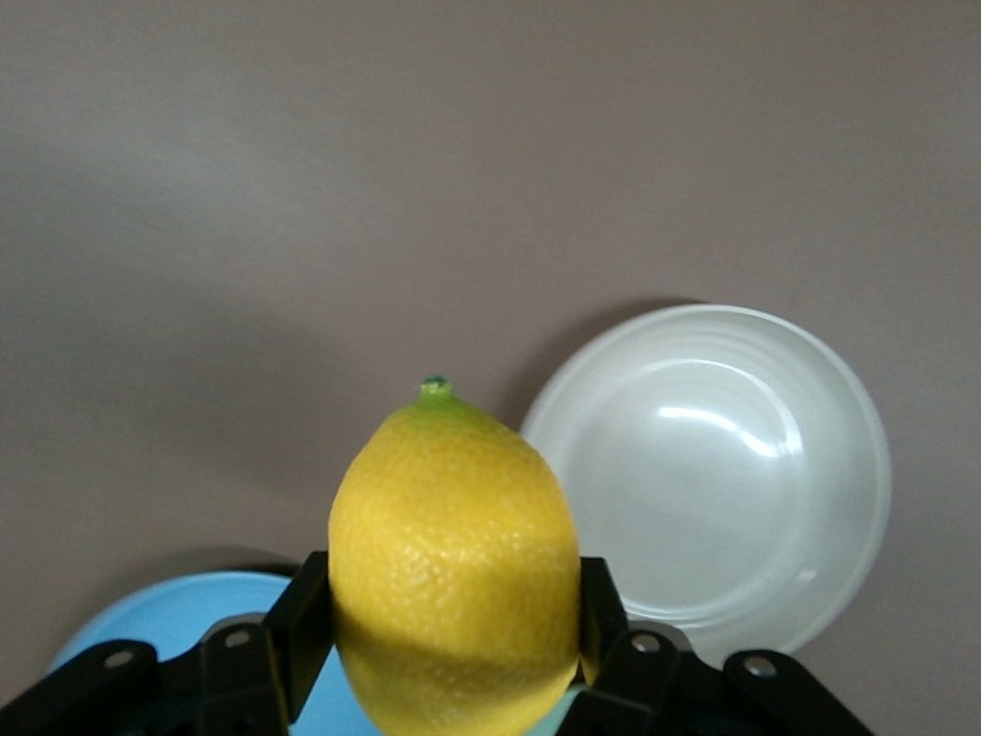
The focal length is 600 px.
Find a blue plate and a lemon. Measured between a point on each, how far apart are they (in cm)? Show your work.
Blue plate: pixel (169, 614), depth ≈ 30.1 cm
Lemon: pixel (454, 558), depth ≈ 13.0 cm
Difference across the image ≈ 17.8 cm
Depth difference = 30.1 - 13.0 = 17.1 cm
Straight-line distance = √(difference across the image² + depth difference²) = √(17.8² + 17.1²) = 24.7 cm
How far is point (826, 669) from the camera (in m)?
0.345
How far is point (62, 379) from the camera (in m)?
0.295
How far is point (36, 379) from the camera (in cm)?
29.4
